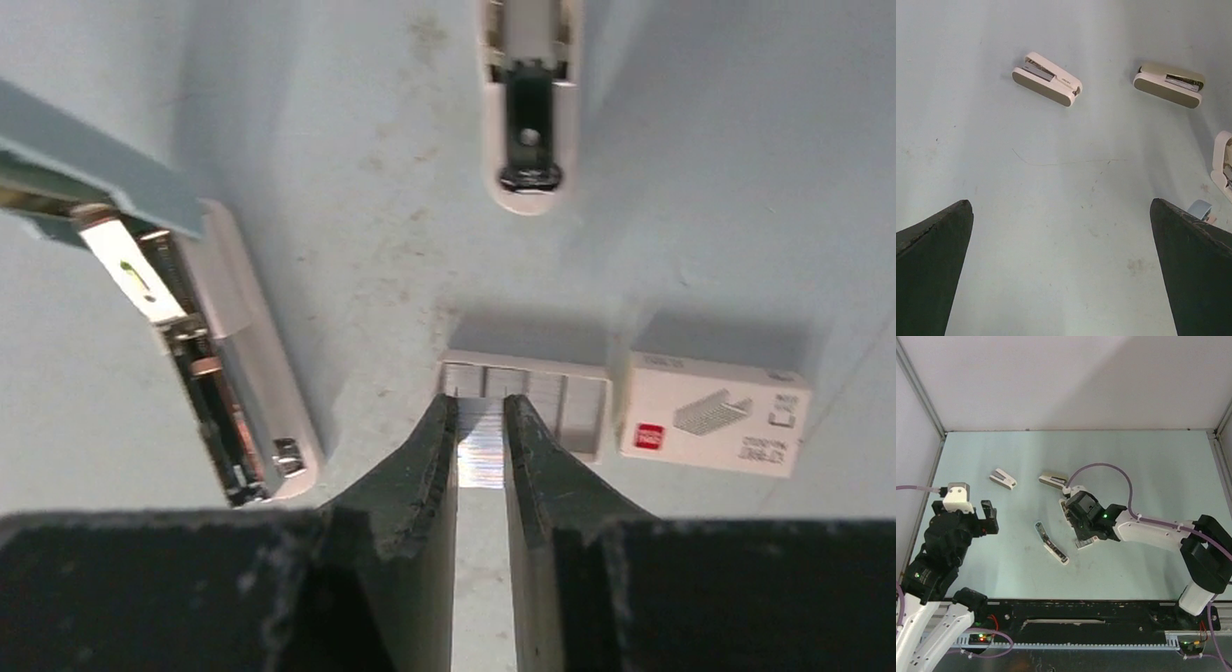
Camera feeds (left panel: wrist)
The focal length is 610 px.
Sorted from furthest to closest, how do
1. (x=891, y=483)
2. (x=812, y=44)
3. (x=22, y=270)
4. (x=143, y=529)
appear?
1. (x=22, y=270)
2. (x=891, y=483)
3. (x=812, y=44)
4. (x=143, y=529)

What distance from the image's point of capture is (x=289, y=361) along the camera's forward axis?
214 mm

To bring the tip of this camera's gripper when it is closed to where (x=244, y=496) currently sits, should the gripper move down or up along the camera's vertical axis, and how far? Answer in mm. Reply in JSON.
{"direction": "down", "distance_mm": 32}

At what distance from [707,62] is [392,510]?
0.161 meters

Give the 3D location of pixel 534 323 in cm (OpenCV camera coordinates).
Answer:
(2.9, -0.4, 19.9)

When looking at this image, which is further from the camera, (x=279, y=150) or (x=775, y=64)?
(x=279, y=150)

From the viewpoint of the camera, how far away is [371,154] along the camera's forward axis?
0.629 ft

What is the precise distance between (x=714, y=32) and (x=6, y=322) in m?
0.256

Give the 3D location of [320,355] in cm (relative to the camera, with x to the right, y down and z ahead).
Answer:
(-4.3, 0.7, 21.1)

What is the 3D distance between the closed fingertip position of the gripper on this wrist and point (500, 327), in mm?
56

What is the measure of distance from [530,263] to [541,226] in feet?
0.040

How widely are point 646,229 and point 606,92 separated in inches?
1.71

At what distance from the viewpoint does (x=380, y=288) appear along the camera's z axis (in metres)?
0.202

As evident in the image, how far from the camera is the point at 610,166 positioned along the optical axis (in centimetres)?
18.3

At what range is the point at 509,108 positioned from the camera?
168 mm

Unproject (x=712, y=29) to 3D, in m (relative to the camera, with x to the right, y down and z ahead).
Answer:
(0.077, -0.089, 0.170)

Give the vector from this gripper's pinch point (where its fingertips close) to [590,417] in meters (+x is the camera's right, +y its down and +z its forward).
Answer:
(0.039, 0.009, 0.047)

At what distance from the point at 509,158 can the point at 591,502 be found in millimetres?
118

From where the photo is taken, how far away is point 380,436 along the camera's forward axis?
216 mm

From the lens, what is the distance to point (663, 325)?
193 mm

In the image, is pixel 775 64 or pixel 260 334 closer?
pixel 775 64

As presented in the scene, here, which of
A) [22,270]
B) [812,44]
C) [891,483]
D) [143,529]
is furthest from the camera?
[22,270]

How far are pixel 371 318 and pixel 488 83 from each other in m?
0.083

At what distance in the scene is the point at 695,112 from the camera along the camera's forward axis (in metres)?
0.176

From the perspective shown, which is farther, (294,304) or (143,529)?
(294,304)

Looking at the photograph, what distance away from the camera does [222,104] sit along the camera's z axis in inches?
7.64

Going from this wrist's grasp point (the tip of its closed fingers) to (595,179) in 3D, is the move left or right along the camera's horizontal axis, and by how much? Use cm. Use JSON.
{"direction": "right", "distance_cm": 3.8}
